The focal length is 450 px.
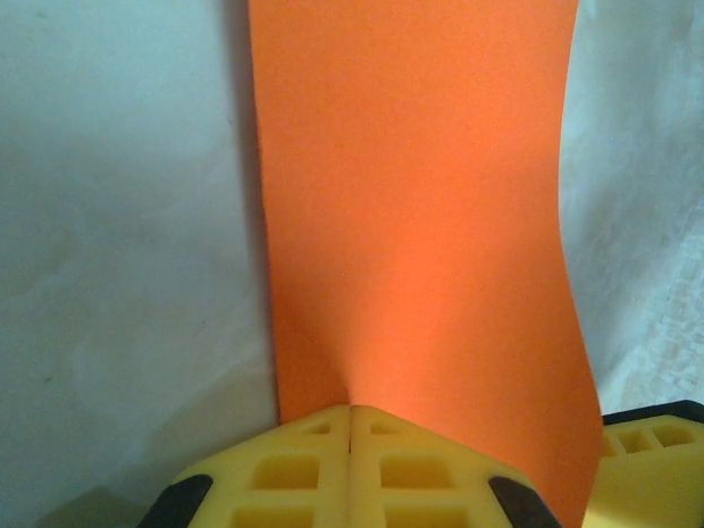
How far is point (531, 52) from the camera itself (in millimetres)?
107

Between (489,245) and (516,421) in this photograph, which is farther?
(516,421)

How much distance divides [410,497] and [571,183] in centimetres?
11.4

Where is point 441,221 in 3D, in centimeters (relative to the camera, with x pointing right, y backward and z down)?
(2.0, -10.0, -0.9)

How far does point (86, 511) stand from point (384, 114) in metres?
0.079

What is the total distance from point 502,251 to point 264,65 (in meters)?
0.081

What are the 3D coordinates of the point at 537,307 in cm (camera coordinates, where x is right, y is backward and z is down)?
(5.8, -14.0, 1.3)

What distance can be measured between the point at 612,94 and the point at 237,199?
5.25 inches

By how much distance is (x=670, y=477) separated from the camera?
0.141 m

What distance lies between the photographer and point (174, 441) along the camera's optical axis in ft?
0.227

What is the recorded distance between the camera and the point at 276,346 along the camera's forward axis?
0.077 m

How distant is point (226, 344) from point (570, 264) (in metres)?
0.124

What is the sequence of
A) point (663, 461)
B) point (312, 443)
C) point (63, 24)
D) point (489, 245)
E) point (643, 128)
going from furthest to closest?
1. point (643, 128)
2. point (663, 461)
3. point (489, 245)
4. point (312, 443)
5. point (63, 24)

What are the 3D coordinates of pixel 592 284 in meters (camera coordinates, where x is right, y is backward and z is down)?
(0.091, -0.169, 0.008)

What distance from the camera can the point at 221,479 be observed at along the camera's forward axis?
6.2cm

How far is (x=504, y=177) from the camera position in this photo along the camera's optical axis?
112 millimetres

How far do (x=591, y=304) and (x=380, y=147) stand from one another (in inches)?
5.17

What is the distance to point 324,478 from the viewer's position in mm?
63

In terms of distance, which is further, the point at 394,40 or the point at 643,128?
the point at 643,128

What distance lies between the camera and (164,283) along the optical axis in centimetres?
6.2

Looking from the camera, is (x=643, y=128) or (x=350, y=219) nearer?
(x=350, y=219)

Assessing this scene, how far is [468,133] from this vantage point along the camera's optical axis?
3.90 inches

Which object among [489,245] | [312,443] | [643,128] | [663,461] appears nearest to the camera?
[312,443]
